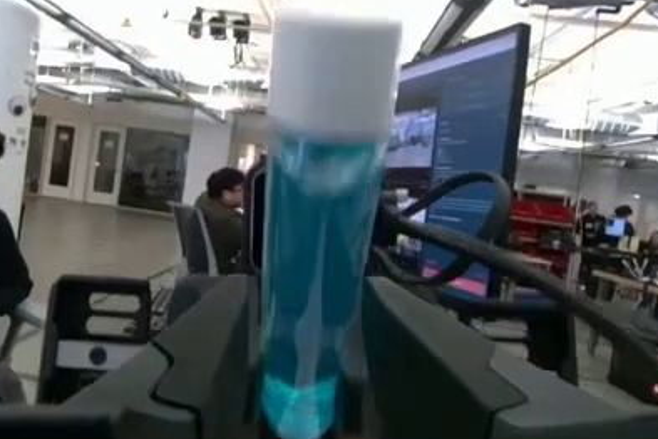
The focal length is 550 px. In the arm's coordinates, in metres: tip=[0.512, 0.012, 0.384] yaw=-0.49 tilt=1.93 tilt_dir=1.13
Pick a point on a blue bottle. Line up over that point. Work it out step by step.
Blue bottle: pixel (334, 74)
Going straight down, the gripper lands at: (299, 355)
Gap right in the picture ~ -0.004 m
Gap up in the picture ~ -0.025 m (as if seen from straight overhead; perspective puts the point's pixel above the landing spot)
Picture right, in the arm's axes = (cos(yaw), sin(yaw)) = (cos(-0.49), sin(-0.49)) = (0.882, -0.471)
Picture up, in the arm's axes = (-sin(yaw), cos(yaw)) = (0.471, 0.882)
Move = gap right * picture right + gap up * picture up = -0.004 * (0.882, -0.471) + (-0.025) * (0.471, 0.882) = (-0.015, -0.020) m
New position = tip + move = (0.512, 0.012) + (-0.015, -0.020) = (0.497, -0.008) m
Distance to move = sqrt((-0.015)**2 + (-0.020)**2) = 0.025 m
Already lined up (within 0.02 m)? 0.025 >= 0.02, so no
